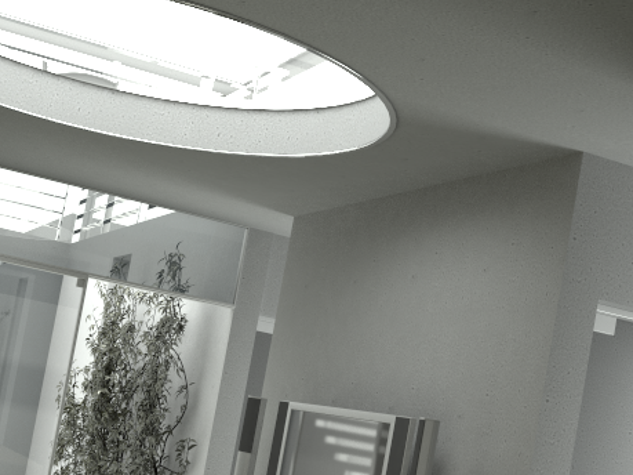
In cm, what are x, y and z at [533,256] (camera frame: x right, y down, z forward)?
(96, 9, 547)

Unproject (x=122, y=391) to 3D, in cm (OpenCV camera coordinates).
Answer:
(-165, 130, 1029)

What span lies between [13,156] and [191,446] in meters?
2.53

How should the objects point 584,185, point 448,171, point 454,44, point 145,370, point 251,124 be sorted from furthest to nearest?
point 145,370, point 251,124, point 448,171, point 584,185, point 454,44

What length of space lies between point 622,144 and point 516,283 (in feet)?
2.66

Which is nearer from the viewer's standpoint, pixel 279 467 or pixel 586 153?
pixel 586 153

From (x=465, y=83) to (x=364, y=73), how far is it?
39 centimetres

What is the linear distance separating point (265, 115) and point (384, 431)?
180 cm

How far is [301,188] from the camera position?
7.18 metres

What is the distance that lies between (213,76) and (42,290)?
2702 mm

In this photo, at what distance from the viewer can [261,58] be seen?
576cm

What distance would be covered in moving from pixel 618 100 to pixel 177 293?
4.65 meters

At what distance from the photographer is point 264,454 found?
7721 millimetres

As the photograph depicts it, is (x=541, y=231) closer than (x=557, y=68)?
No

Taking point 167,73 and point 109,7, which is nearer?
point 109,7

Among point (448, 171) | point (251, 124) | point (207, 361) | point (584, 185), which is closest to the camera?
point (584, 185)

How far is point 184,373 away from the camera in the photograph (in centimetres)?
916

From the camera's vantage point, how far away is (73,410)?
1021 cm

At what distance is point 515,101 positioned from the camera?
188 inches

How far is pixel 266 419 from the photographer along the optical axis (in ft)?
25.6

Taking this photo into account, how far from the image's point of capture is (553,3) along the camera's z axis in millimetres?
3744

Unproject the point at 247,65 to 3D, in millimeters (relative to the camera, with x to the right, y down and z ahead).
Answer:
(-329, -810, 5905)

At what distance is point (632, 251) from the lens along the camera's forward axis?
5382 millimetres
